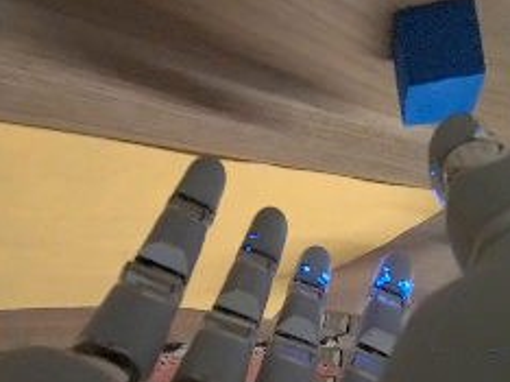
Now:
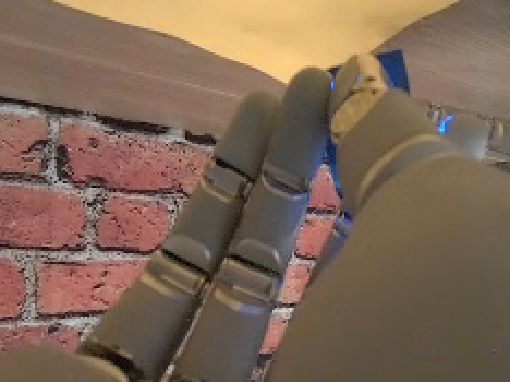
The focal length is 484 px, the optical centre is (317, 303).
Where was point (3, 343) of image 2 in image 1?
out of view
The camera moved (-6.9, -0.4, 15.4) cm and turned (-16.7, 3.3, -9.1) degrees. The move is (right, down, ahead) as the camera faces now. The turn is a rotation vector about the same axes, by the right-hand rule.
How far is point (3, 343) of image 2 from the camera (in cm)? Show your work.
Match in image 1: out of view, so can't triangulate
Depth ≈ 51.2 cm
